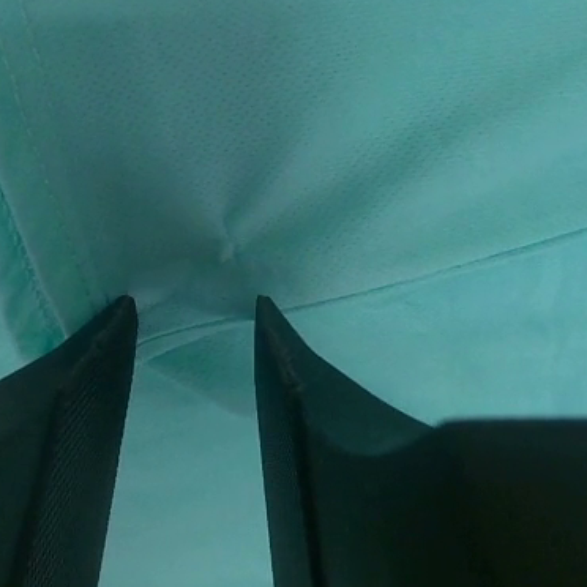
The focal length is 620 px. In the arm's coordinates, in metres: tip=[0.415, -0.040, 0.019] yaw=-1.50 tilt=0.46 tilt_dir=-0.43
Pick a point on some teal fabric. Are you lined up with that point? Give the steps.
Teal fabric: pixel (396, 95)
Where the gripper would land: (189, 299)
Gap right in the picture ≈ 0.047 m
Gap up in the picture ≈ 0.048 m
Picture right, in the arm's axes = (cos(yaw), sin(yaw)) = (cos(-1.50), sin(-1.50)) = (0.071, -0.997)
Picture up, in the arm's axes = (-sin(yaw), cos(yaw)) = (0.997, 0.071)
Move = gap right × picture right + gap up × picture up = 0.047 × (0.071, -0.997) + 0.048 × (0.997, 0.071) = (0.051, -0.043) m
New position = tip + move = (0.415, -0.040) + (0.051, -0.043) = (0.466, -0.083) m
Length of the move = √(0.051² + (-0.043)²) = 0.067 m
Lined up (within 0.02 m)? 0.067 ≥ 0.02, so no
